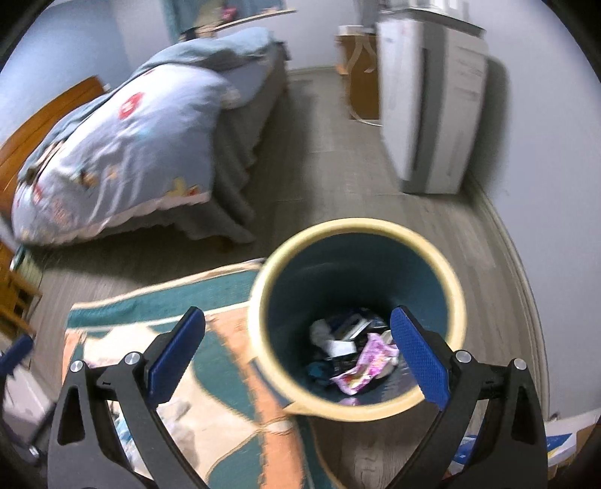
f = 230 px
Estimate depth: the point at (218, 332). 28.3 centimeters
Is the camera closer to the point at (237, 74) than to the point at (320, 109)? Yes
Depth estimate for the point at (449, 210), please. 64.2 centimeters
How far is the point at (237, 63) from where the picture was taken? 51.5 centimeters
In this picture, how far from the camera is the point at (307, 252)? 32.8 centimeters
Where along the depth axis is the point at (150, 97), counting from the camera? 32.0 centimeters
